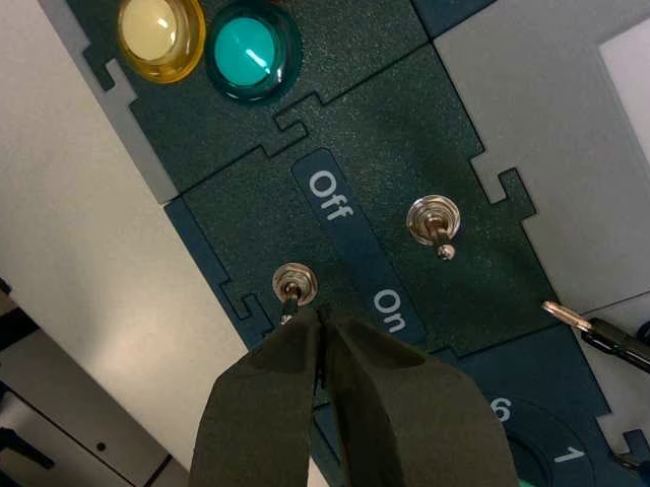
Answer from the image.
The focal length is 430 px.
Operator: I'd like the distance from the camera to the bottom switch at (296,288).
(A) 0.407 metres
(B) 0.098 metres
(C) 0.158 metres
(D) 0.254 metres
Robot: C
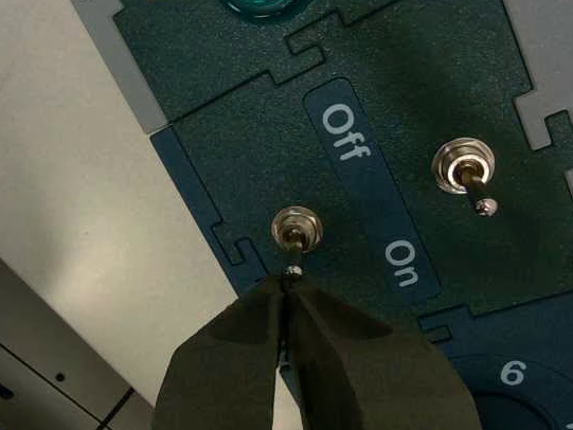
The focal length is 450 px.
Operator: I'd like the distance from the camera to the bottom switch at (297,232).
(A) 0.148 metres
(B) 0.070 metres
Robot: A
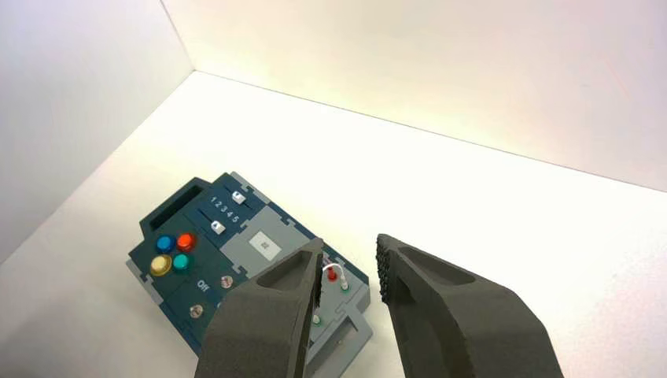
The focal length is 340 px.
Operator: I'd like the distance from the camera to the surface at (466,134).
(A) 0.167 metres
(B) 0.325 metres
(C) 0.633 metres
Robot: C
